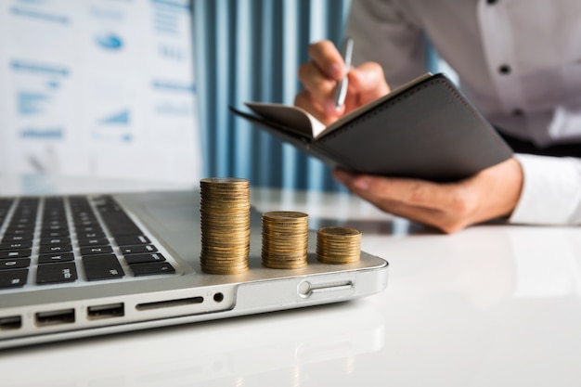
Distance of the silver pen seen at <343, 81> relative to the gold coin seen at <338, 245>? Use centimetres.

Just about 29.4 centimetres.

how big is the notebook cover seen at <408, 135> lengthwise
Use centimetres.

Around 19.2 centimetres long.

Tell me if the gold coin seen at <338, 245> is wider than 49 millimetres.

no

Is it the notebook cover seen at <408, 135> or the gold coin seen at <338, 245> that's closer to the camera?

The gold coin is the nearer one.

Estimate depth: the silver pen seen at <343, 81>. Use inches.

Approximately 27.1 inches.

